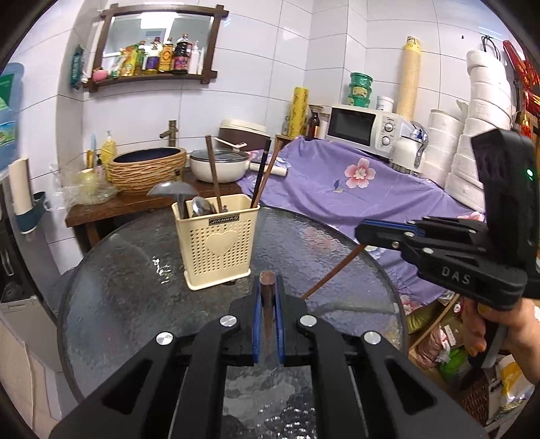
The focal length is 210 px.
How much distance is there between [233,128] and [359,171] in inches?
27.28

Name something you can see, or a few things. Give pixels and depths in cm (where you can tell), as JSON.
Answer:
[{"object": "purple floral cloth", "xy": [354, 192], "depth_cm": 91.5}, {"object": "microwave", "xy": [363, 127], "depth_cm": 95.2}, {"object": "pot", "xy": [219, 165]}, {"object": "round glass table", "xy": [118, 287]}, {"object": "cream perforated utensil holder", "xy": [218, 245], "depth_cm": 35.3}, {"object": "woven basin", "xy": [149, 171], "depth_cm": 68.2}]

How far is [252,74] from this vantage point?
109.0cm

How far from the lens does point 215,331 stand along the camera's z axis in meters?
0.072

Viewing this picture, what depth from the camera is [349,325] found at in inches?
13.35

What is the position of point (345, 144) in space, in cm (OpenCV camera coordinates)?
(44.3, -48.8, 107.8)

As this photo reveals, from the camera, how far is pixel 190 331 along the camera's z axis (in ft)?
0.966

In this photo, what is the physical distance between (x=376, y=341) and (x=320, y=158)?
3.816 ft

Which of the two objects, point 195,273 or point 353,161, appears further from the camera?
point 353,161

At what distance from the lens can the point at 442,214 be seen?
610 mm

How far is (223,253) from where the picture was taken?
0.369m

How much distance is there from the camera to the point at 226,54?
929 millimetres

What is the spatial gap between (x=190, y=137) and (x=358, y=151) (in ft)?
3.206

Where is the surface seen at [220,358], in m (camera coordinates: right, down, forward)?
(-0.017, 0.045, 0.060)

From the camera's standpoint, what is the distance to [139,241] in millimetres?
481

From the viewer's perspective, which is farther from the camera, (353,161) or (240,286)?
(353,161)

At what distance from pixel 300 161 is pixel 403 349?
1.082 metres
